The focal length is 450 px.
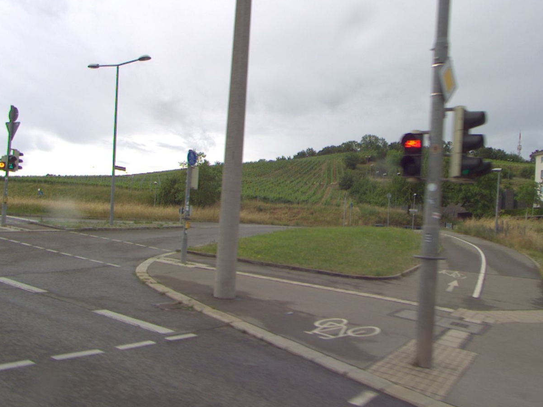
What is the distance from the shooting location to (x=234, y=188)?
8.62 meters

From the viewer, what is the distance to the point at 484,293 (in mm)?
10605

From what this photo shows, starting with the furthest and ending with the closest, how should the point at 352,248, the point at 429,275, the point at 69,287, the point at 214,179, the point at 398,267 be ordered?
1. the point at 214,179
2. the point at 352,248
3. the point at 398,267
4. the point at 69,287
5. the point at 429,275

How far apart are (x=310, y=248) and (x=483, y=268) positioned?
642cm

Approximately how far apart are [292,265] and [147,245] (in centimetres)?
651

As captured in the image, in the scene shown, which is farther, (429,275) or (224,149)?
(224,149)

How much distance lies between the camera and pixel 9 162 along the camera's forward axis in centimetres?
1883

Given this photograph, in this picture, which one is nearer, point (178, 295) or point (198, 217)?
point (178, 295)

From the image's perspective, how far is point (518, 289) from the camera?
36.6 ft

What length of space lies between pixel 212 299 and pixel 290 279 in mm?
3392

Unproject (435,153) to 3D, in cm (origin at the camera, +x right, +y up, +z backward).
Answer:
(200, 58, -536)

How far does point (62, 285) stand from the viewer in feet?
27.8

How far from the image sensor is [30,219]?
79.4ft

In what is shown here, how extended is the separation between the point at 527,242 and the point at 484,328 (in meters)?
16.9

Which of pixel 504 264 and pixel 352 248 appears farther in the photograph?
pixel 352 248

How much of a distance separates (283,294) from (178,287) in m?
2.17

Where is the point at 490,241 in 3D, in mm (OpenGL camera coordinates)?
(12176, -2038, -24057)

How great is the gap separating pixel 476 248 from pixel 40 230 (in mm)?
19154

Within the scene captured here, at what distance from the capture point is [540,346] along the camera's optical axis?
21.4ft

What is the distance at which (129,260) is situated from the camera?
13.1 m

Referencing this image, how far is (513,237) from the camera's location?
2259 cm

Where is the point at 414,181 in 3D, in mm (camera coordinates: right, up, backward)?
(1791, 270, -5509)

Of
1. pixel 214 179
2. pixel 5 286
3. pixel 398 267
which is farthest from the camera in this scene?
pixel 214 179
